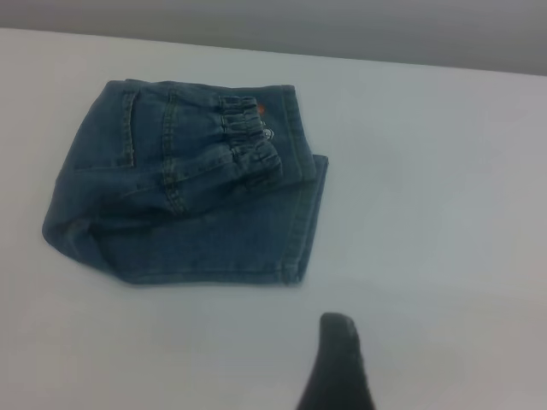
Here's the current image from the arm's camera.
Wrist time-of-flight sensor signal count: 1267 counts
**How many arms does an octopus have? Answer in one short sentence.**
An octopus has eight arms.

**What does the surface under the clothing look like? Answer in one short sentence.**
It is a plain, smooth, whitish flat surface.

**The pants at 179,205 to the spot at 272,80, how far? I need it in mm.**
275

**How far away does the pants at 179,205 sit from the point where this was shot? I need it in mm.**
525

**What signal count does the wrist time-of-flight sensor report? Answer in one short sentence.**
The sensor reports 1267 counts.

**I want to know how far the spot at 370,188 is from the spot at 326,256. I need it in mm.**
109

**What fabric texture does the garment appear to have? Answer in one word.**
Denim

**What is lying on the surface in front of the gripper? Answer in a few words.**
A folded dark blue garment

